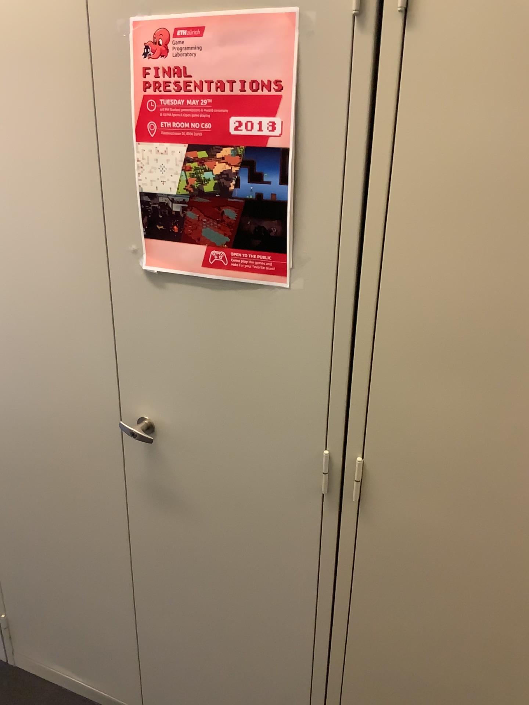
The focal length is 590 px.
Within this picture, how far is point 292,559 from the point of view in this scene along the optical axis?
121 cm

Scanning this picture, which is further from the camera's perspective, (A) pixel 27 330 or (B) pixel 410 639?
(A) pixel 27 330

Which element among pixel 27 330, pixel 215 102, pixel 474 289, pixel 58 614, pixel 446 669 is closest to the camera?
pixel 474 289

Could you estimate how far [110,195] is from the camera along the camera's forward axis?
3.64ft

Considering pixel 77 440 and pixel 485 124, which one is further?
pixel 77 440

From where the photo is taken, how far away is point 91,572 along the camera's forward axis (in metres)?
1.50

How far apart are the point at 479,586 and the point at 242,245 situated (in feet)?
2.42

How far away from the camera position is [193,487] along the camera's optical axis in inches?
49.6

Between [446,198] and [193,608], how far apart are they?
108 centimetres

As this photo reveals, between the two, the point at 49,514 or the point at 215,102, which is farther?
the point at 49,514

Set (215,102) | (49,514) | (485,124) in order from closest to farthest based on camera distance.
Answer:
(485,124)
(215,102)
(49,514)

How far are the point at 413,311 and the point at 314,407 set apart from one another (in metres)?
0.26

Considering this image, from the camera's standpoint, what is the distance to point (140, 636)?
1.50m

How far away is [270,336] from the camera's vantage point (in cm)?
107

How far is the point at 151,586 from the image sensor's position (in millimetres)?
1419

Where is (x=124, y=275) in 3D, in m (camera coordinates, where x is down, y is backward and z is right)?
(-0.14, -1.15, -0.27)

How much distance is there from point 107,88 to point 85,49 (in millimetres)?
76

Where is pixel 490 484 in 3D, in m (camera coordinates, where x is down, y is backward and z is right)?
(0.23, -0.98, 0.38)

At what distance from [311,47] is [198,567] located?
1.08 metres

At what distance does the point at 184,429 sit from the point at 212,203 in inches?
18.6

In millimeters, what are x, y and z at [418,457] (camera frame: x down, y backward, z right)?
(195, -1018, 269)

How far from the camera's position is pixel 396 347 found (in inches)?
38.3

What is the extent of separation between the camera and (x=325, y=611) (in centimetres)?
121
